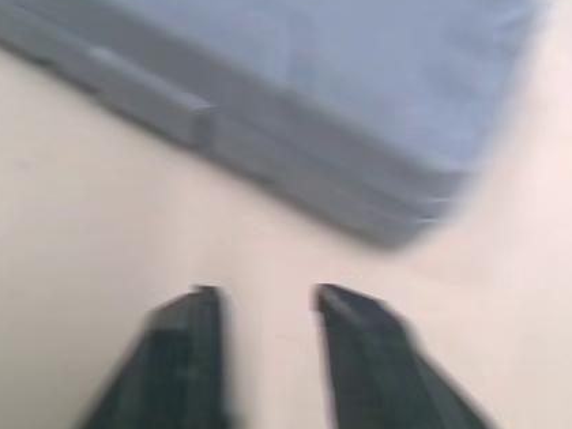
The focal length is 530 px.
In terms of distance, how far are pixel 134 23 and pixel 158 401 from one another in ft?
0.374

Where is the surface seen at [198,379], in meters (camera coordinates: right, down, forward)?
(-0.011, 0.020, 0.065)

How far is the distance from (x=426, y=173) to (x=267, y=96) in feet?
0.146

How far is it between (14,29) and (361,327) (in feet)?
0.498

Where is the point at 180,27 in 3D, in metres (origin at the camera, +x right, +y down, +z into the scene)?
(-0.028, -0.049, 0.142)

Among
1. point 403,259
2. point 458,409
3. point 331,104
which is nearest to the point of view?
point 458,409

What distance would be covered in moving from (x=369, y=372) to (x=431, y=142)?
8.4 centimetres

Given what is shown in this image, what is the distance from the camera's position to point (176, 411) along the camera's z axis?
6.0cm

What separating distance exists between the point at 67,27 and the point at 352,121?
3.49 inches

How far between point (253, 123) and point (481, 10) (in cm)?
8.7

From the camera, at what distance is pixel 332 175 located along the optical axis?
0.151 meters

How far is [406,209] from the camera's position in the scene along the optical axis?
14.8 cm

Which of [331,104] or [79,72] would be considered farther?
[79,72]

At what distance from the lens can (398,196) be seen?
0.147 m

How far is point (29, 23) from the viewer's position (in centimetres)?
16.3

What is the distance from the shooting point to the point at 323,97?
139mm

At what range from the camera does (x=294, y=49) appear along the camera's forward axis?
0.146 meters

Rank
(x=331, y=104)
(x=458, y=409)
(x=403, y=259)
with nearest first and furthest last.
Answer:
(x=458, y=409), (x=331, y=104), (x=403, y=259)

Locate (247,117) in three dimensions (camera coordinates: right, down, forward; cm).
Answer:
(-1.1, -2.6, 15.0)

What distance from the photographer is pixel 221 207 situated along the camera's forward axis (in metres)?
0.155

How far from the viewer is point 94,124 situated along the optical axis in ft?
0.527

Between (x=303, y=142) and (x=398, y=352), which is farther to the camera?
(x=303, y=142)

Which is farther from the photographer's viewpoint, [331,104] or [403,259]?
[403,259]
